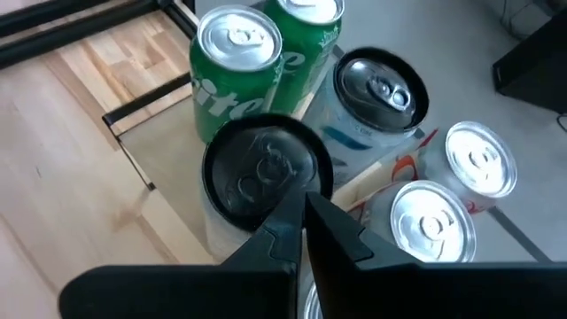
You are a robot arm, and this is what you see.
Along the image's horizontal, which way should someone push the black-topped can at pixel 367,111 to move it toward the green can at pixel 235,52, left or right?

left

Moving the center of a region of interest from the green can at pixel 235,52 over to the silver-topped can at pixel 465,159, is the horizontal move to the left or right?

right

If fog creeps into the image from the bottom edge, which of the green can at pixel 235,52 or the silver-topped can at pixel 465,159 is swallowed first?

the silver-topped can

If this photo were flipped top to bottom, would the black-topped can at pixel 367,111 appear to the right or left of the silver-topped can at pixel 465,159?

left

